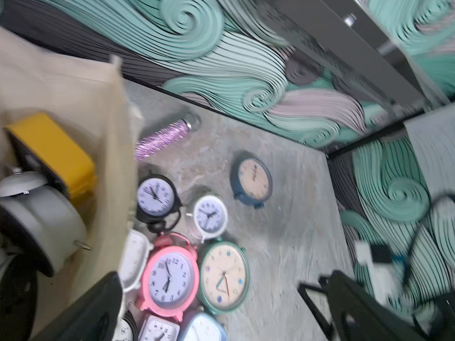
How far must you still advance to be level with the mint-green round clock near column 223, row 266?
9.6 inches in the pointing direction.
Estimate the straight-line distance from the gripper tips to the glitter microphone near column 176, row 130.
17.2 inches, roughly.
Compute the distance along the gripper's forward axis from the finger tips to the pink clock near column 170, row 276.
7.7 inches in the pointing direction.
Q: lateral offset of the pink clock near column 170, row 276 from the end effector's fingertips.
Estimate: 3.9 inches to the left.
